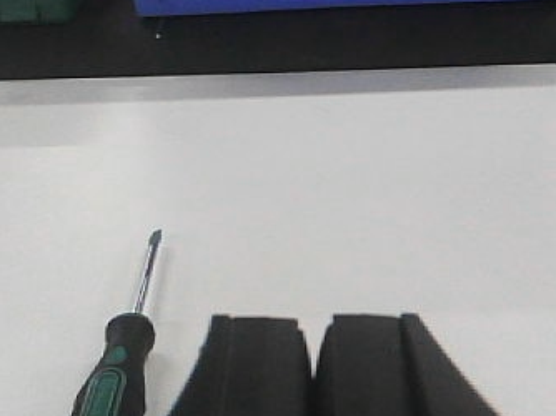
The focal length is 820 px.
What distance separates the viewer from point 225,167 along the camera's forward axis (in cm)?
62.9

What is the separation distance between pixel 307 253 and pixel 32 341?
0.17m

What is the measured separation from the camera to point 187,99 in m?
0.75

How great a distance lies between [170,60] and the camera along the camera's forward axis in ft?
2.62

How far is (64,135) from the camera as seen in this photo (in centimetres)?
69.2

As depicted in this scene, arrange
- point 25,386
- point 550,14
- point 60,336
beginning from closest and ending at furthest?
point 25,386 < point 60,336 < point 550,14

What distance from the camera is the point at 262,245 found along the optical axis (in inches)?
20.80

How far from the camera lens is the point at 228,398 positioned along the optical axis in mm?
96

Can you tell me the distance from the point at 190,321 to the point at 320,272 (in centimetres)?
8.4

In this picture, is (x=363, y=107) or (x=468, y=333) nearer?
(x=468, y=333)

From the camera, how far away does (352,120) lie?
0.69 meters

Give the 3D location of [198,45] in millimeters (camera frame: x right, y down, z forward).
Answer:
(-77, -158, 803)

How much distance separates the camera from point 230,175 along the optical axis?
61.5cm

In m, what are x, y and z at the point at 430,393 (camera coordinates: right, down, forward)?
(0.017, 0.021, 0.094)

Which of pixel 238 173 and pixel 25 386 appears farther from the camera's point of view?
pixel 238 173

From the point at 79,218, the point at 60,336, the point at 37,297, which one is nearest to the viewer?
the point at 60,336

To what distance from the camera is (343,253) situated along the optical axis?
51.5cm

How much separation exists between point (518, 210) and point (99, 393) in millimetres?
304

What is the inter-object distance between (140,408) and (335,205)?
0.23m

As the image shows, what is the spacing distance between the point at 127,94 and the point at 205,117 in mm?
97

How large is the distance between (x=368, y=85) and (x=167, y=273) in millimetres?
323

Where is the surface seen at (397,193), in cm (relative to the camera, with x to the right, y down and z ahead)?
(8.4, -1.0, 57.7)

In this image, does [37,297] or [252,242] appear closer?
[37,297]
